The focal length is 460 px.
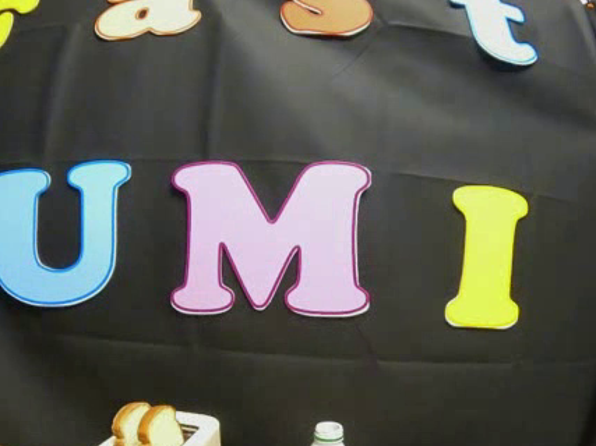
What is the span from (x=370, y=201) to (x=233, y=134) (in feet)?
0.98

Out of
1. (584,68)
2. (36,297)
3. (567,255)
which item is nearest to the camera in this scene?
(36,297)

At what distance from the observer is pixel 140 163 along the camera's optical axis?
2.733 feet

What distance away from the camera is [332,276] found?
81.9 centimetres

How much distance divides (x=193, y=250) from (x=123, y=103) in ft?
1.26

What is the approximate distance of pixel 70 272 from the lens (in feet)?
2.56

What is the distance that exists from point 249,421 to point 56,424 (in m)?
0.41

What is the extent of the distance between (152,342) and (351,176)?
20.36 inches

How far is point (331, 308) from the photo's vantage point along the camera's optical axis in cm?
80.8

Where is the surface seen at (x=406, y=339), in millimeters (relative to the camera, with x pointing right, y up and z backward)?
(209, -243, -804)

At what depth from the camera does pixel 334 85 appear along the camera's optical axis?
2.936 feet

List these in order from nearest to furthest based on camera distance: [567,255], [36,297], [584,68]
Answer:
[36,297] → [567,255] → [584,68]

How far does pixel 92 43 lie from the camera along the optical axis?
0.88 metres

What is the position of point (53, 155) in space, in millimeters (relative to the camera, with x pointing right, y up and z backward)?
(-489, 180, -815)

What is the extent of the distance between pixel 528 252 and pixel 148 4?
1.05 m

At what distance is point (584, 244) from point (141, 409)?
0.95m

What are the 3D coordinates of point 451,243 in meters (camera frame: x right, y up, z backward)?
(0.300, -0.036, -0.842)

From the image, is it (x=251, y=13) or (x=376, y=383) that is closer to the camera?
(x=376, y=383)

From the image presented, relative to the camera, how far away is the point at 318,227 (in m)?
0.83

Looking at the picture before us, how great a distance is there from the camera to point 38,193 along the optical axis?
795 mm

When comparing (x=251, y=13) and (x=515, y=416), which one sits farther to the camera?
(x=251, y=13)

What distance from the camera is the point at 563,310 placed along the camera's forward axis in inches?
32.72

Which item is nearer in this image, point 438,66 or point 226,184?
point 226,184
